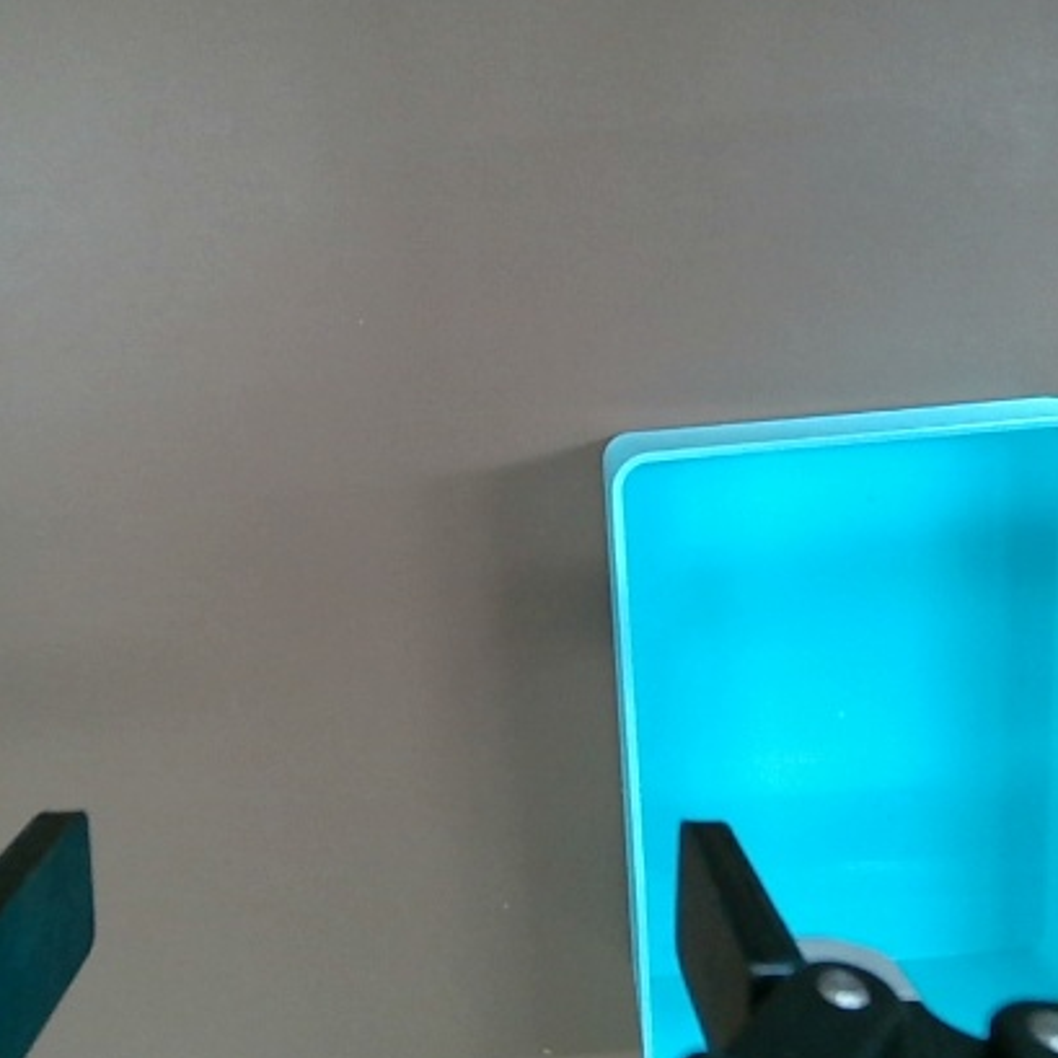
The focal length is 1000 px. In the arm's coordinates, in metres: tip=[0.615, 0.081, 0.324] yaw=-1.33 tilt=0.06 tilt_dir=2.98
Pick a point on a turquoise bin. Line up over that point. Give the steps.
Turquoise bin: pixel (927, 635)
Going straight down, the gripper lands at: (446, 483)
Error right in the picture ≈ 0.242 m
Error up in the picture ≈ -0.081 m
Picture right, in the arm's axes = (cos(yaw), sin(yaw)) = (cos(-1.33), sin(-1.33)) = (0.238, -0.971)
Picture up, in the arm's axes = (-sin(yaw), cos(yaw)) = (0.971, 0.238)
Move = error right × picture right + error up × picture up = 0.242 × (0.238, -0.971) + (-0.081) × (0.971, 0.238) = (-0.021, -0.254) m
Goal = tip + move = (0.615, 0.081) + (-0.021, -0.254) = (0.594, -0.173) m
Length of the move = √((-0.021)² + (-0.254)²) = 0.255 m
Lined up already (within 0.02 m)? 0.255 ≥ 0.02, so no
